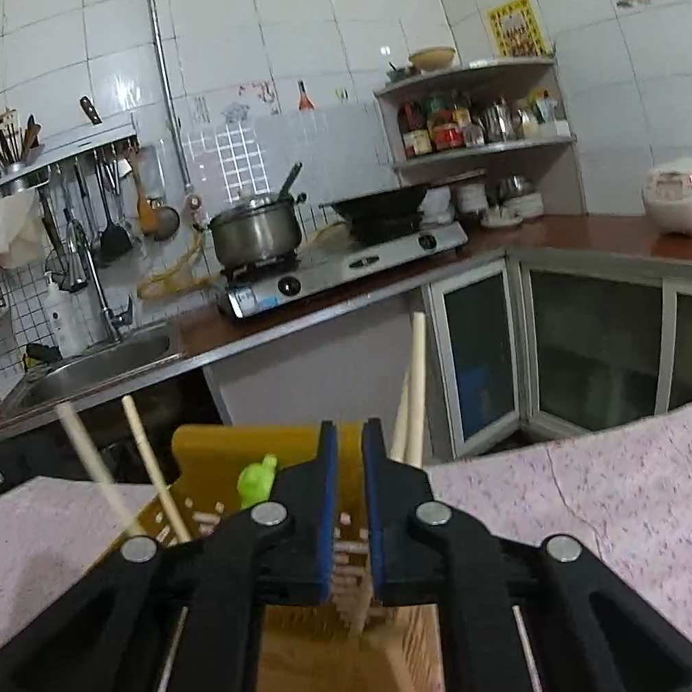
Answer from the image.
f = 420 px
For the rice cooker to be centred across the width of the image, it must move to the left.
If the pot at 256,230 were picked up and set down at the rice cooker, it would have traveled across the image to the right.
